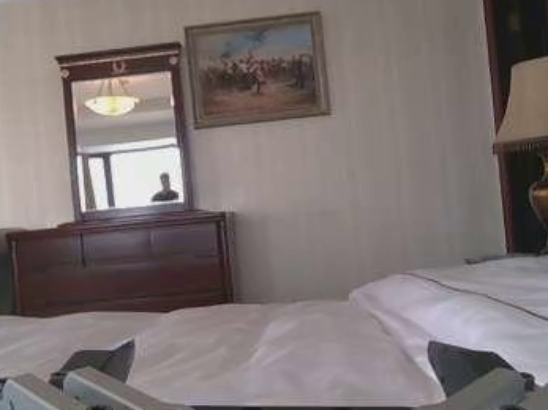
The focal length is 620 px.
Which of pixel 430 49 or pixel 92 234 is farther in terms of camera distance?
pixel 430 49

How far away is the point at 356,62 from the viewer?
3.48 m

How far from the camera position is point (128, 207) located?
3469mm

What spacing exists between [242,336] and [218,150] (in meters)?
2.39

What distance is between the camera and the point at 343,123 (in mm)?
3482

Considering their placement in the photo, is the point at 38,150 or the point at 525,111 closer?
the point at 525,111

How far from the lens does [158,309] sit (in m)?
3.03

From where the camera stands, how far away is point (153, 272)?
119.58 inches

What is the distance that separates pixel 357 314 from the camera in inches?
51.49

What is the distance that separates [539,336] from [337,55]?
2961mm

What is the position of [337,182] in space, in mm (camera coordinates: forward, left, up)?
(3477, -351, 126)

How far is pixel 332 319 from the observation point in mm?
1199

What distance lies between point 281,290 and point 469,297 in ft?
8.48

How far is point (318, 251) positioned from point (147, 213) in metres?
0.97

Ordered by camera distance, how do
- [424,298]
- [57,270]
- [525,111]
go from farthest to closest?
[57,270] > [525,111] > [424,298]

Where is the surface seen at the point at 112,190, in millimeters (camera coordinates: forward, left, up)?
(3472, 908, 83)

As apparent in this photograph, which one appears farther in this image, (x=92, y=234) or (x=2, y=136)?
(x=2, y=136)

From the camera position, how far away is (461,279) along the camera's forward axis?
1131 mm

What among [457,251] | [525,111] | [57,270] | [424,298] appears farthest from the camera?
[457,251]

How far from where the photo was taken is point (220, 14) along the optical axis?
3.50 meters

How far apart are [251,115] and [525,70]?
1610mm

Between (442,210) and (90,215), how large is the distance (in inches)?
77.25

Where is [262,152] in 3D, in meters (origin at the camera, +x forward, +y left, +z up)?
(3.487, 0.063, 0.295)
